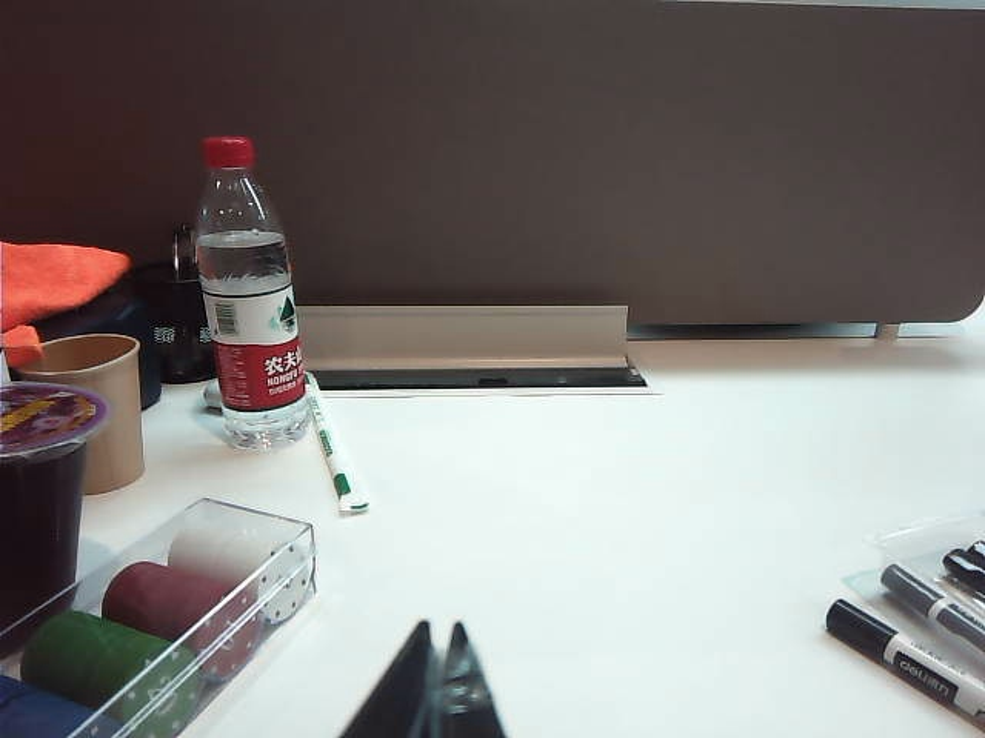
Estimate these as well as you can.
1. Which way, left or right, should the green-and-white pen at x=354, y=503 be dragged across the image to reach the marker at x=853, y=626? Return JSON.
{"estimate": "right"}
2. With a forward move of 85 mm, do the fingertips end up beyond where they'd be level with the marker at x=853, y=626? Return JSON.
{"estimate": false}
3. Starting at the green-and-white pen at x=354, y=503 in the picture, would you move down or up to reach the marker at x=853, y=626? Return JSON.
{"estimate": "down"}
